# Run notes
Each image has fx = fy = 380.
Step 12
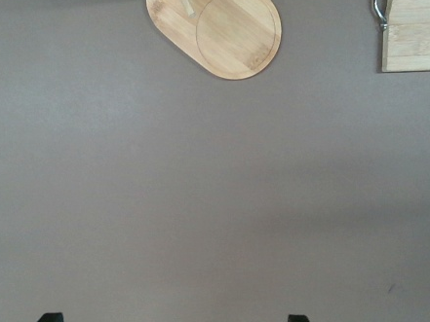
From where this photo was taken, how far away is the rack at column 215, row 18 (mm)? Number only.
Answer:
586
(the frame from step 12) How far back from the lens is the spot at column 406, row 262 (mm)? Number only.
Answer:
636
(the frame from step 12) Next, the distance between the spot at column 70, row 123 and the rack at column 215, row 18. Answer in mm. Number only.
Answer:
278
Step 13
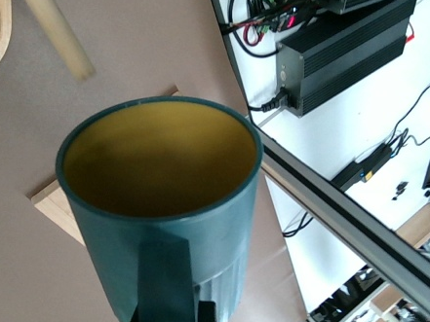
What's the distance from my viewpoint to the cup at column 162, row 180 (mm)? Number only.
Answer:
191
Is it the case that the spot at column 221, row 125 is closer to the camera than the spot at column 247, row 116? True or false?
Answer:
true
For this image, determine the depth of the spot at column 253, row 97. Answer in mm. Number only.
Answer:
627
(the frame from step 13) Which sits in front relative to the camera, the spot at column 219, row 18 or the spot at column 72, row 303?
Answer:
spot at column 219, row 18
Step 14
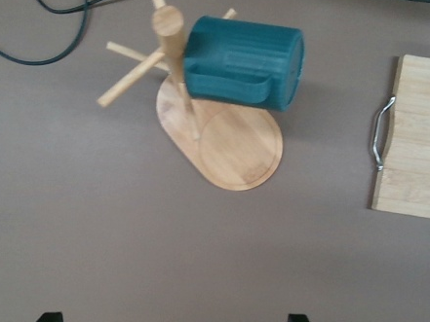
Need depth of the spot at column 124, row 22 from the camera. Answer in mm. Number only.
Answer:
593
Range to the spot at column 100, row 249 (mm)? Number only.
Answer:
584
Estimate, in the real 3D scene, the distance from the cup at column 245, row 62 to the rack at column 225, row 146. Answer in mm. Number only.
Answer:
252
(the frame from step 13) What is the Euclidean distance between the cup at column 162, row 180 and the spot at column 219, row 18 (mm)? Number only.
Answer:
373
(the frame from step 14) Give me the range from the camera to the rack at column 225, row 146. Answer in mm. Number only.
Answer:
585
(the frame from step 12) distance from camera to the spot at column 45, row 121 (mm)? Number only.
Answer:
603
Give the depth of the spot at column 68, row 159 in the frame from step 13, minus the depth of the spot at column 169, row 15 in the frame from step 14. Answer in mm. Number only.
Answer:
-154
